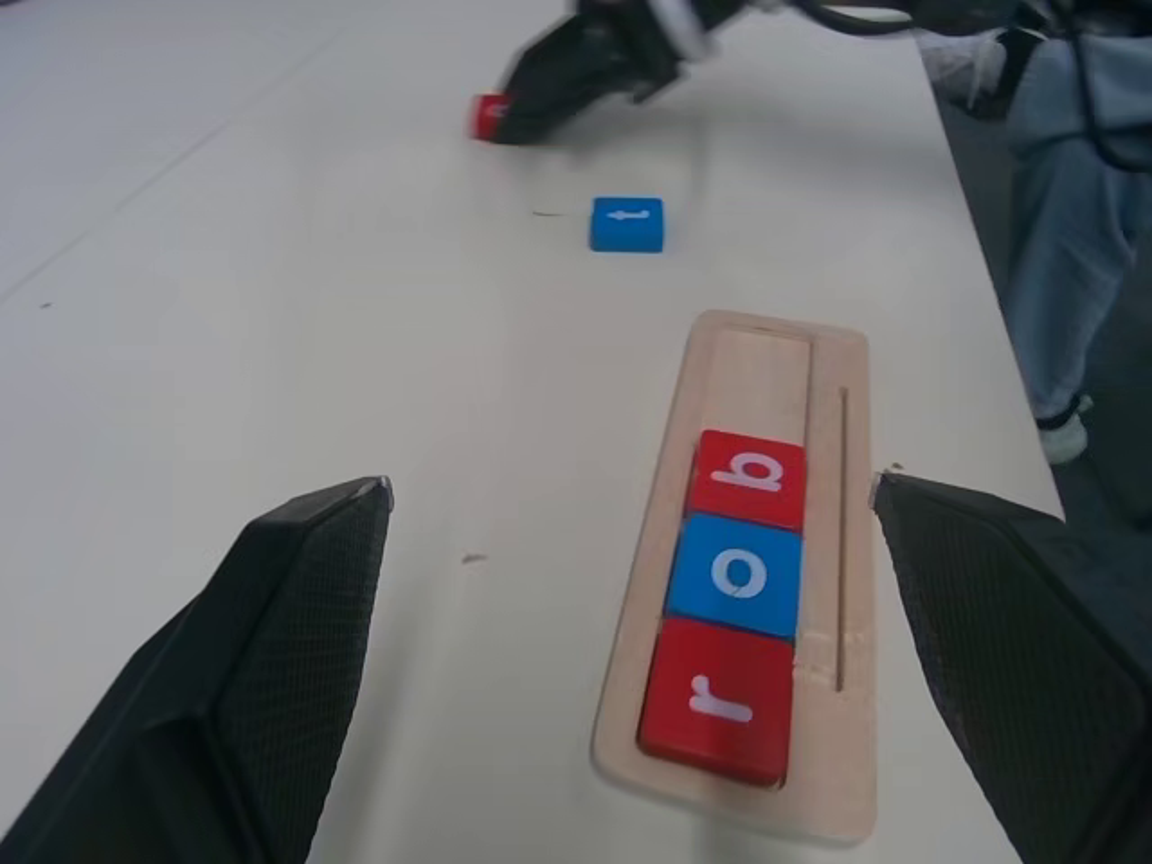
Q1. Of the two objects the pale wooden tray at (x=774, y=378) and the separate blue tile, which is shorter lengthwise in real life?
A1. The separate blue tile.

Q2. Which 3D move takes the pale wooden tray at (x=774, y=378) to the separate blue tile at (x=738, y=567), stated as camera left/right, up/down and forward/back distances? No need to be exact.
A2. 3 cm to the left, 5 cm down, 6 cm back.

